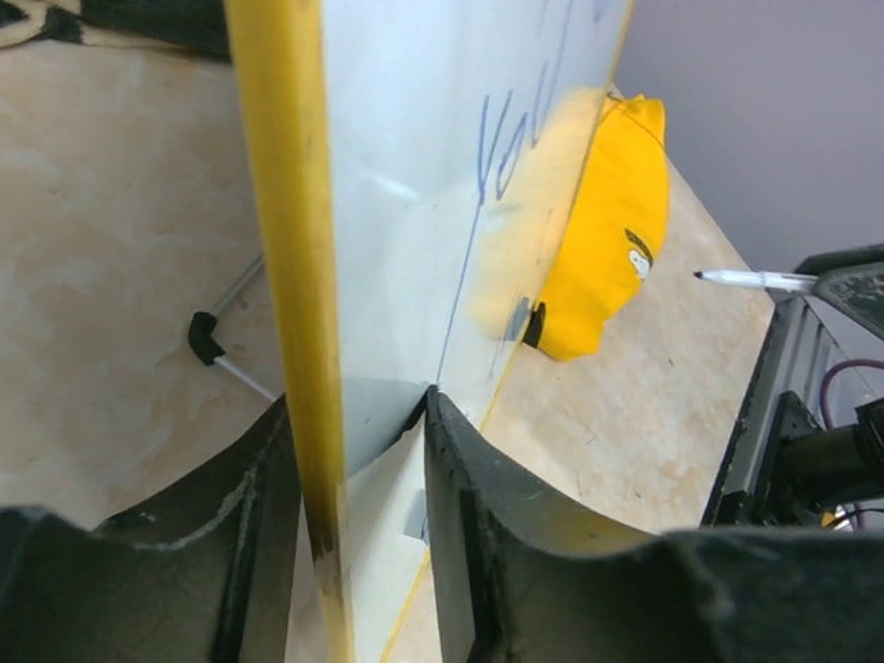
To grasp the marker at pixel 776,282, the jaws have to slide right.
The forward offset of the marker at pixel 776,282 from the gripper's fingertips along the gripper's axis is 14 centimeters.
